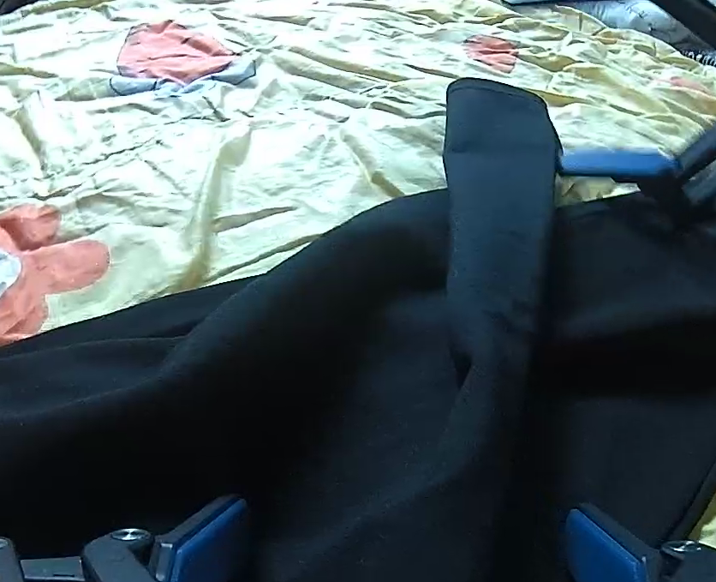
Which object, the point at column 670, row 81 or the point at column 611, row 443, has more distance to the camera?
The point at column 670, row 81.
Depth reading at the point at column 133, row 93? Measure in mm.
373 mm.
Of the two, the point at column 570, row 247 and the point at column 528, row 260, which is closest to the camera?
The point at column 528, row 260.
